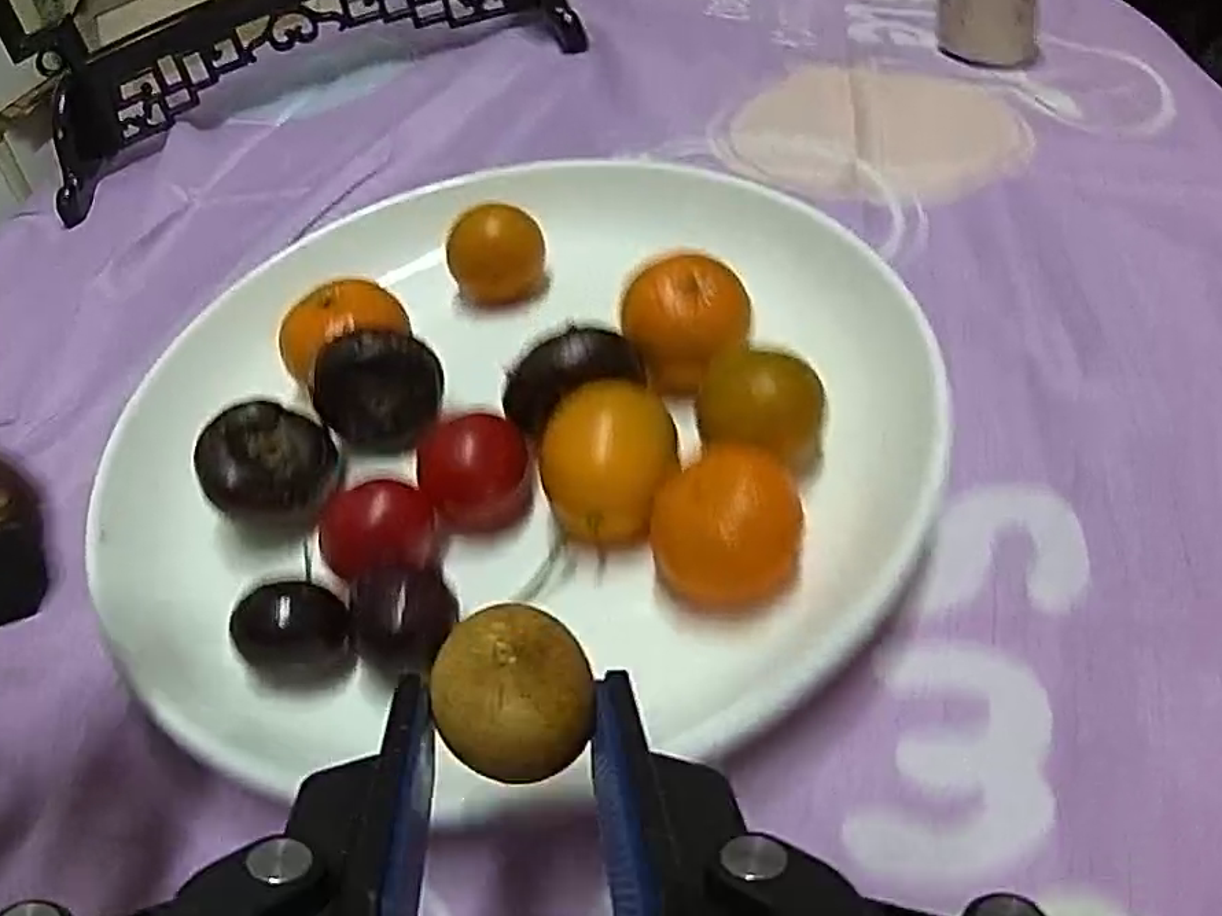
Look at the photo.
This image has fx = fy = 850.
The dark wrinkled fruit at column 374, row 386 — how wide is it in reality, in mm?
It measures about 40 mm.
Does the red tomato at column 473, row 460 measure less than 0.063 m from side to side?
Yes.
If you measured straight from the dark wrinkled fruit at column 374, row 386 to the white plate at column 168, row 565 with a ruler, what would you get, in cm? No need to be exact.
It comes to 8 cm.
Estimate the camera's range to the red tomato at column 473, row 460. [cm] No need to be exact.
Looks like 22 cm.
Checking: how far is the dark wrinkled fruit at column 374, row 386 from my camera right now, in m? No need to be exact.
The depth is 0.25 m.
